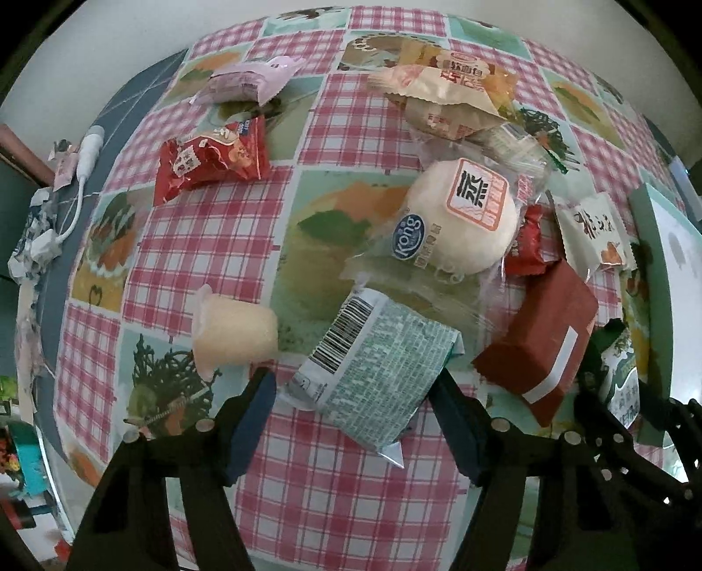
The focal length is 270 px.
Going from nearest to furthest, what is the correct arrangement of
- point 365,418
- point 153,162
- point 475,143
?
point 365,418
point 475,143
point 153,162

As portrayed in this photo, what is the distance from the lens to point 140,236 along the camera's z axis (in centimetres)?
16.7

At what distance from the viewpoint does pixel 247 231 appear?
6.12 inches

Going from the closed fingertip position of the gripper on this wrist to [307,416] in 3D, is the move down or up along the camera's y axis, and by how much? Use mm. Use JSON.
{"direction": "down", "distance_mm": 25}

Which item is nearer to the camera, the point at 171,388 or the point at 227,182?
the point at 171,388

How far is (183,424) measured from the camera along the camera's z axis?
0.436 ft

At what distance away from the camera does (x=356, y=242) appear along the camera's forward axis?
148mm

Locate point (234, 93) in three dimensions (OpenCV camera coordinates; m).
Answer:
(-0.102, -0.183, 0.168)

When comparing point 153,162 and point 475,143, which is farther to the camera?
point 153,162

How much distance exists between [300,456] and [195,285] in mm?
120

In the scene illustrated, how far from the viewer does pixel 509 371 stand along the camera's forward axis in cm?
11.4

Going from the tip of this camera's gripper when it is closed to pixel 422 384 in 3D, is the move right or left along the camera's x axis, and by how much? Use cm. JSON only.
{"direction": "right", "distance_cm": 2.9}

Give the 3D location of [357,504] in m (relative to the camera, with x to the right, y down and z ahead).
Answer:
(0.004, 0.109, 0.116)

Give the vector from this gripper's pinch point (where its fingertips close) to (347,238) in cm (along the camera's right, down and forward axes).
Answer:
(-0.1, -7.0, 1.8)

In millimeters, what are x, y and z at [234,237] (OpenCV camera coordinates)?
(-72, -40, 156)

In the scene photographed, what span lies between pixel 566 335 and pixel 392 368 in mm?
92

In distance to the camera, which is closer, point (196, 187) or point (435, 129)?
point (435, 129)

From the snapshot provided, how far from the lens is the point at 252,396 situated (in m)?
0.09

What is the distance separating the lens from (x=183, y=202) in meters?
0.17

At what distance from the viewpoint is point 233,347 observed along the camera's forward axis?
0.11 m

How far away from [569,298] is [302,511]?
0.18 metres

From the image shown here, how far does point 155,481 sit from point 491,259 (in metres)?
0.15

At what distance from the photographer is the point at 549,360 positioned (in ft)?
0.33

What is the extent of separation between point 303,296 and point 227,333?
4.8cm

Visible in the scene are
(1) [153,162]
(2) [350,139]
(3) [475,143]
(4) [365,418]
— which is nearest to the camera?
(4) [365,418]

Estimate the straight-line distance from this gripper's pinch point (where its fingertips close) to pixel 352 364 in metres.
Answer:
0.03

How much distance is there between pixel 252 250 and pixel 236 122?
0.355 ft
